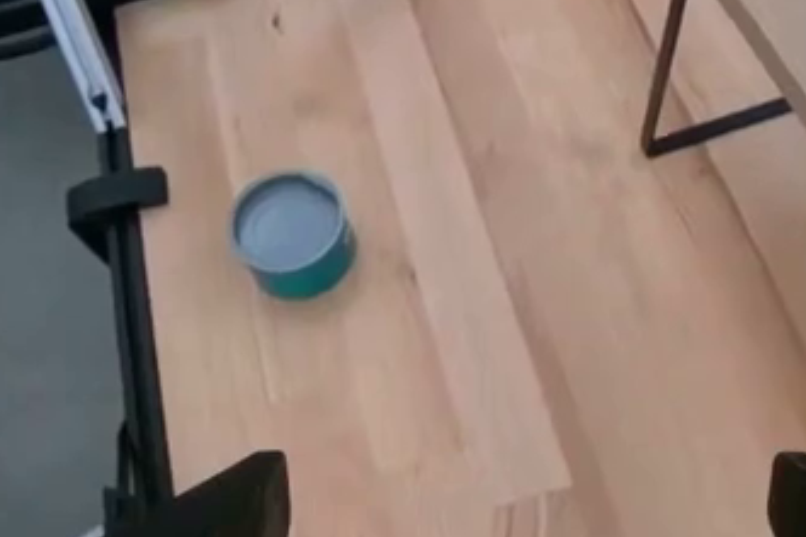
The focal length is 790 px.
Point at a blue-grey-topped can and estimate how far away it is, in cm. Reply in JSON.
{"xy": [292, 234], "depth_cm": 42.9}
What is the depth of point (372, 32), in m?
0.520
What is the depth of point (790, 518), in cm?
10.3
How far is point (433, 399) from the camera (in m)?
0.415
